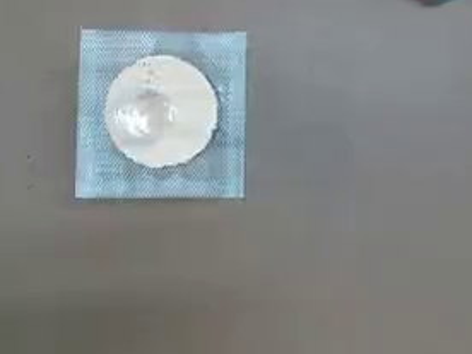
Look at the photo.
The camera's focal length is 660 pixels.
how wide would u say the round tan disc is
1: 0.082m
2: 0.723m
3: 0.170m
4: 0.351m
1
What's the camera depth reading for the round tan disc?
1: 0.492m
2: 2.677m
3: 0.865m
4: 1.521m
1
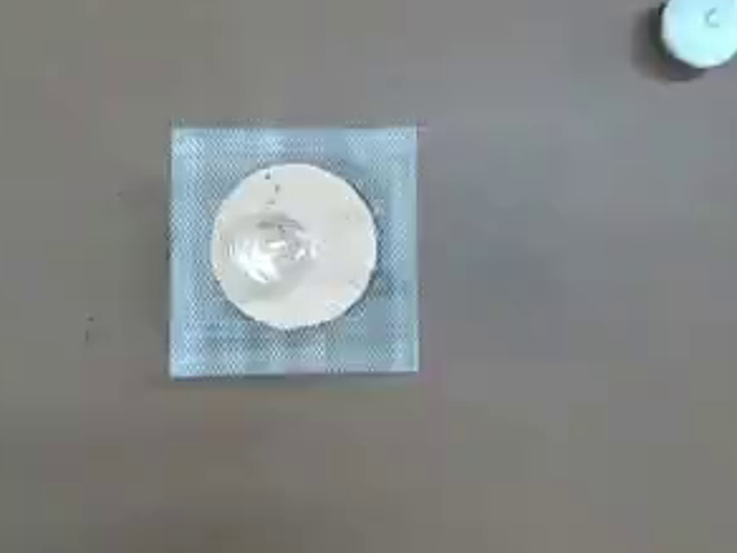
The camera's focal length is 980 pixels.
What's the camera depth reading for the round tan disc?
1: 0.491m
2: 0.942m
1
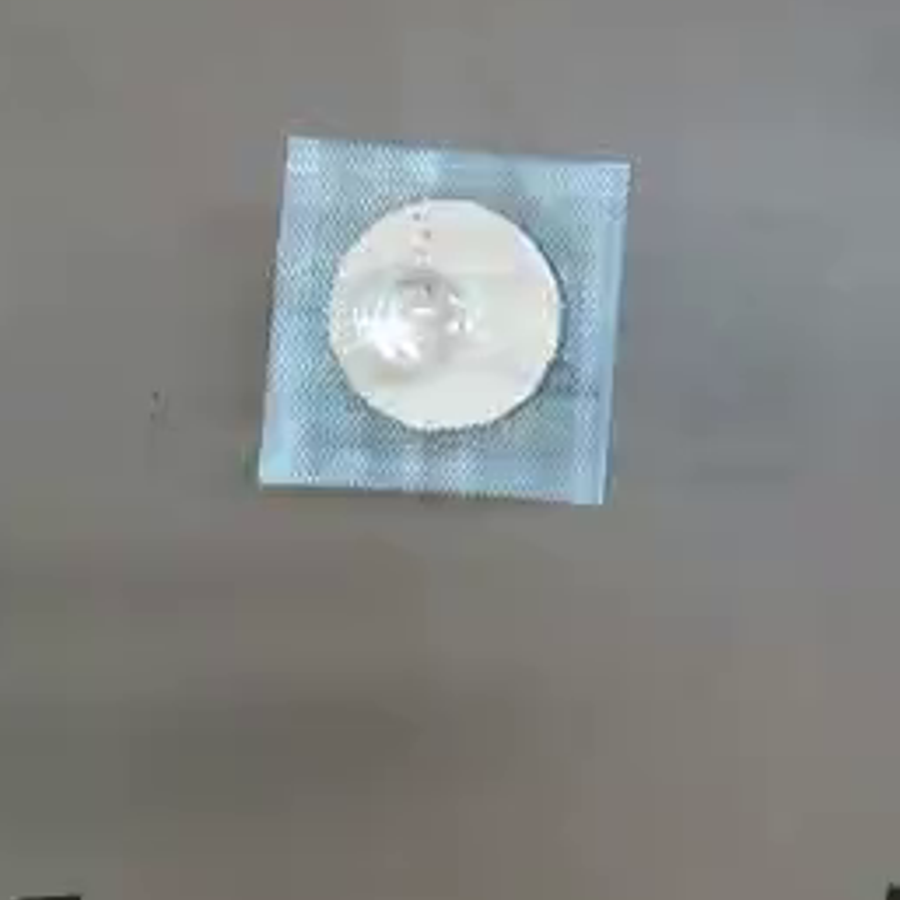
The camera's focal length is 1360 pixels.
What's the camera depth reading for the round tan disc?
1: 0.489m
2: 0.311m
1
